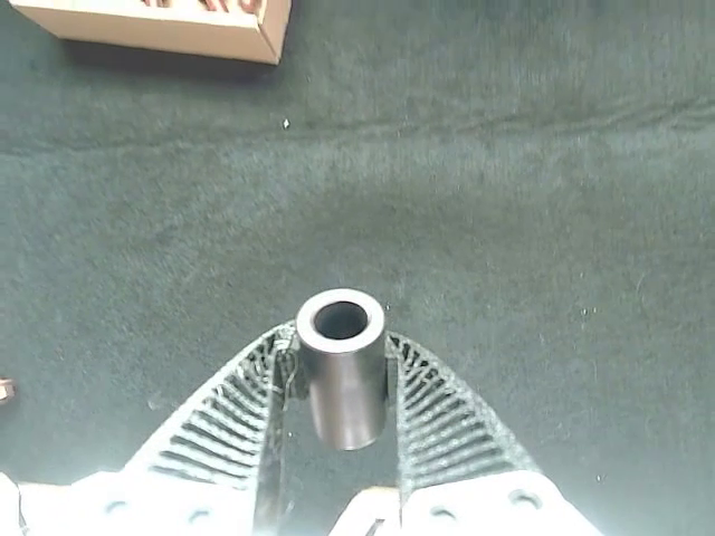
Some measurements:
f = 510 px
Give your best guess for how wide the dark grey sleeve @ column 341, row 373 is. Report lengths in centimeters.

2.1 centimeters

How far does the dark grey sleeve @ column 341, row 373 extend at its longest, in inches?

1.7 inches

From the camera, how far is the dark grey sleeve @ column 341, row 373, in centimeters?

11.5 centimeters

